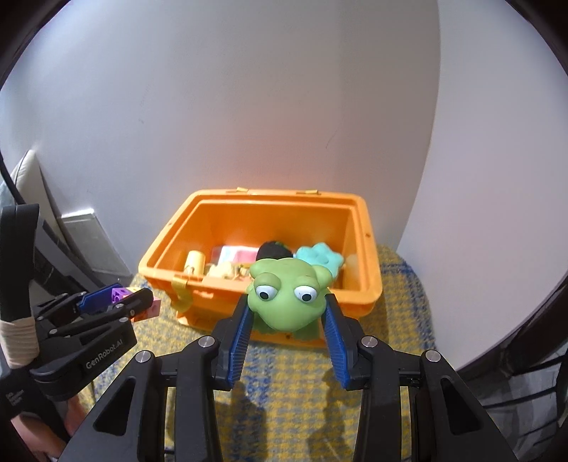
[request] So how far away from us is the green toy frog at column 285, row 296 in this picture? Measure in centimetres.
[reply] 9.9 centimetres.
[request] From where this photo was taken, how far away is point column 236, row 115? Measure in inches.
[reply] 13.3 inches.
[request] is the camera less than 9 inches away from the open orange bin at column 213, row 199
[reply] No.
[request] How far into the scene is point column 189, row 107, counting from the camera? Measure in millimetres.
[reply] 326 millimetres.
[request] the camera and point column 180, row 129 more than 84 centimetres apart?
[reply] No.
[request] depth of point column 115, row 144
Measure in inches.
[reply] 14.8 inches.
